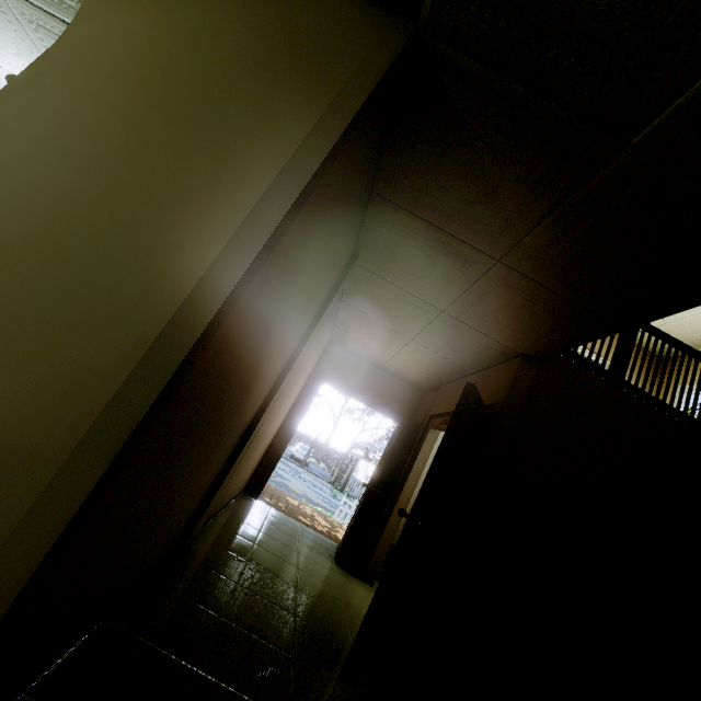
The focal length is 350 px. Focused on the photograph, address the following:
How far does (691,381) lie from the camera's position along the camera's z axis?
3711 mm

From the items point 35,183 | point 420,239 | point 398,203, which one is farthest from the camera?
point 420,239

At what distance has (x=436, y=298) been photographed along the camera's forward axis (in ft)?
10.6

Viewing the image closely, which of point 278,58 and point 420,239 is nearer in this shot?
point 278,58

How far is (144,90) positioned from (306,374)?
4.11 m

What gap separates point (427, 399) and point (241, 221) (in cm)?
507

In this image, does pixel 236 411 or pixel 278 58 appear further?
pixel 236 411

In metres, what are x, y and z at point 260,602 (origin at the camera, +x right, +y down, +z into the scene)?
(-0.65, 1.82, 2.53)

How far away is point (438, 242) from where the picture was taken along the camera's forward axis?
255cm

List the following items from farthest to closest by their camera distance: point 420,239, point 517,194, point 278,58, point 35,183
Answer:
point 420,239 → point 517,194 → point 278,58 → point 35,183

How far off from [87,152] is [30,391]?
2.53ft

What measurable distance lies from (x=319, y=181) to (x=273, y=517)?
4825 millimetres

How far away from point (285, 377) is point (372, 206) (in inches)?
58.5

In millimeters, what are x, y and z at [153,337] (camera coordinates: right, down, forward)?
(-571, -37, 1019)

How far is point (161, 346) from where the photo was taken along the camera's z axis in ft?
3.33

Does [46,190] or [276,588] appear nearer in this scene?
[46,190]

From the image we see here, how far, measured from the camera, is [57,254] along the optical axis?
3.41 ft

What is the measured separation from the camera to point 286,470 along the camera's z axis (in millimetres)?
21438

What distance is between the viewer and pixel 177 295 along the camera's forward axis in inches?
41.6

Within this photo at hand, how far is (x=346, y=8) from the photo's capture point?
1.43m

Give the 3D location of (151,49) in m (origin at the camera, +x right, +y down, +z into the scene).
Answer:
(-0.71, -1.08, 1.26)

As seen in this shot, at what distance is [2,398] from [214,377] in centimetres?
58

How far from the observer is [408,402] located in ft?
20.0
